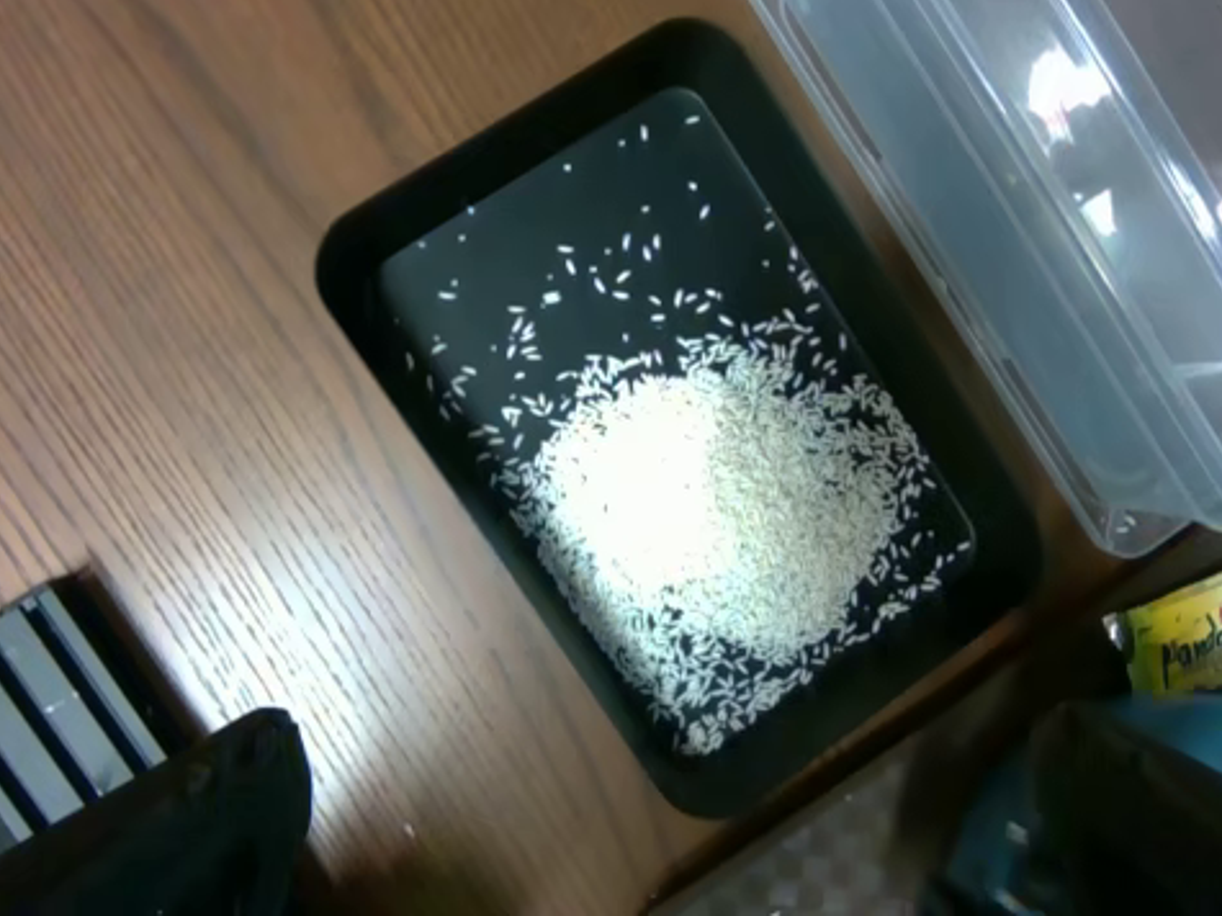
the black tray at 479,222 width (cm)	20.0
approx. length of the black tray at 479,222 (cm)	29.1
